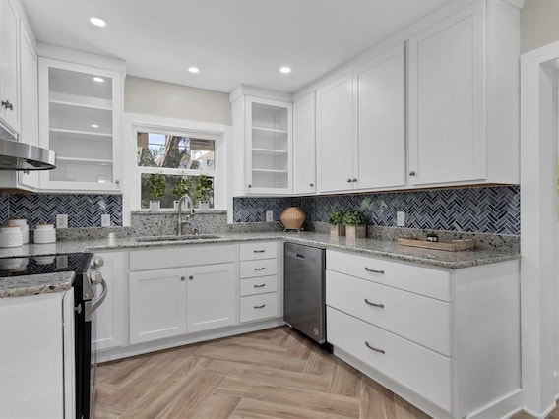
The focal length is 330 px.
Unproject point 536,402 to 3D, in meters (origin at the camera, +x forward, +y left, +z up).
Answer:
(1.87, -1.45, -1.09)

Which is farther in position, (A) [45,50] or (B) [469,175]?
(A) [45,50]

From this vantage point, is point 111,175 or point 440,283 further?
point 111,175

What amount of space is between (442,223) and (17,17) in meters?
3.07

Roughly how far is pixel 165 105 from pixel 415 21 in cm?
231

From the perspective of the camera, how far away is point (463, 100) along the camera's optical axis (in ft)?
6.39

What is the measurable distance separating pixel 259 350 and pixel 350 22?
2560mm

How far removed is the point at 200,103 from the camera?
3.43 metres

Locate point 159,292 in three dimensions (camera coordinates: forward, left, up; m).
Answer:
(2.64, 0.96, -0.67)

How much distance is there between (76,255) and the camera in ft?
6.32

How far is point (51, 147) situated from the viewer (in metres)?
2.64

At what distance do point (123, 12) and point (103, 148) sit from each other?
3.80 feet

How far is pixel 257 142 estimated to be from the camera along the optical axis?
3.64 m

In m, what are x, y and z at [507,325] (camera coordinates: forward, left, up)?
(1.89, -1.30, -0.66)

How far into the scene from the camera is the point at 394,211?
2860mm

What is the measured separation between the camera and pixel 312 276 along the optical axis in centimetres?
275

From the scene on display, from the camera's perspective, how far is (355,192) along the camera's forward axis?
9.25 feet

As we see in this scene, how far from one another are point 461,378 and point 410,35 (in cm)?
212

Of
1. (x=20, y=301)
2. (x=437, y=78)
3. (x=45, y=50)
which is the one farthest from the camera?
(x=45, y=50)

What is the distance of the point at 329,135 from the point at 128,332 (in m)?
2.36

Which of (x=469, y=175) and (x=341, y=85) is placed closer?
(x=469, y=175)

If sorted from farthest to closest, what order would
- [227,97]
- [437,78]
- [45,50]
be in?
[227,97], [45,50], [437,78]

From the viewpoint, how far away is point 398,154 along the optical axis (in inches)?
92.7
